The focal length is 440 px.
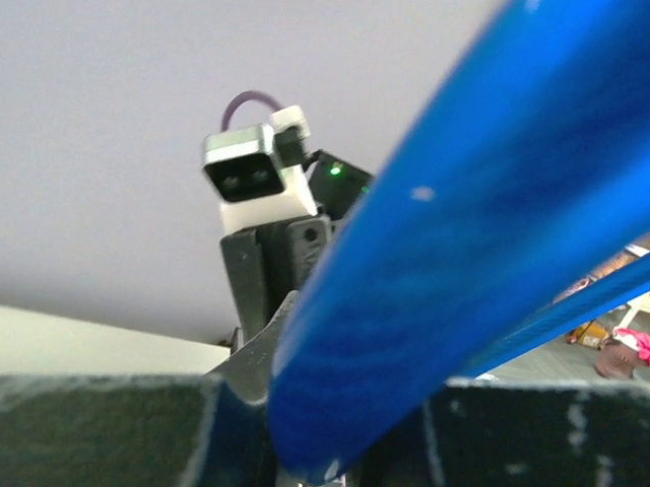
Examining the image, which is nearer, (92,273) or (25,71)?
(25,71)

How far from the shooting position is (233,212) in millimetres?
268

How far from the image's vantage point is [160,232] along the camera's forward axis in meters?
0.75

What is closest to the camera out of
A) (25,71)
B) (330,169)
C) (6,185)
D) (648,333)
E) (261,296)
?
(261,296)

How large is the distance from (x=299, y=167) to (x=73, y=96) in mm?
535

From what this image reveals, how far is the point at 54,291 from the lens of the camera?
29.99 inches

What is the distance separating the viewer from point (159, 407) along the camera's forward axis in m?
0.03

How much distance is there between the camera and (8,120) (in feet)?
2.11

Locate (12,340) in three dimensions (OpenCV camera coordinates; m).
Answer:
(-0.463, 0.144, 0.646)

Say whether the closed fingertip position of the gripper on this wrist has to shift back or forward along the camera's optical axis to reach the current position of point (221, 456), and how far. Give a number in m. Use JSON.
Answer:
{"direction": "back", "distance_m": 0.112}

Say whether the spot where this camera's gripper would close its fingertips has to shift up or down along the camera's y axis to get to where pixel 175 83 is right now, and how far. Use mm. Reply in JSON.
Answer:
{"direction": "up", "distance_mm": 259}

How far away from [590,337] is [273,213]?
418.1cm

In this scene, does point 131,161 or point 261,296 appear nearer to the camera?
point 261,296

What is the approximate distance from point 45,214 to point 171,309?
26.3cm

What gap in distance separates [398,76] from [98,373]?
652mm

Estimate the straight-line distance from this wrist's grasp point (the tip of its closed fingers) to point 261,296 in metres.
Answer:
0.11

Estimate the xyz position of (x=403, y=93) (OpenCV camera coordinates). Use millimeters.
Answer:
(130, -247, 718)

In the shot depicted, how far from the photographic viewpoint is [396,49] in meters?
0.69

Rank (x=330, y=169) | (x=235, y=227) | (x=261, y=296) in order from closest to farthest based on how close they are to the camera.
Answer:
1. (x=261, y=296)
2. (x=235, y=227)
3. (x=330, y=169)

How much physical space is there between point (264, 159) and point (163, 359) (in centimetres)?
57.7

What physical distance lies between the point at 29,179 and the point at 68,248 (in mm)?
125

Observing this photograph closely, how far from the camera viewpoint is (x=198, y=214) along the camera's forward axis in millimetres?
751

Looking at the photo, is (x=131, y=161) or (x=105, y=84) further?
(x=131, y=161)

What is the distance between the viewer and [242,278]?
251 mm

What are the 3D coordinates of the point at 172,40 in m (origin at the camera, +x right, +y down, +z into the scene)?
(-0.221, -0.295, 0.631)

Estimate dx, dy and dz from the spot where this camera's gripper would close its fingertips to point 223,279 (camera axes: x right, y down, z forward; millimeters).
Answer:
(-186, 49, 662)

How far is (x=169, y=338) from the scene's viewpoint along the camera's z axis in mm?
769
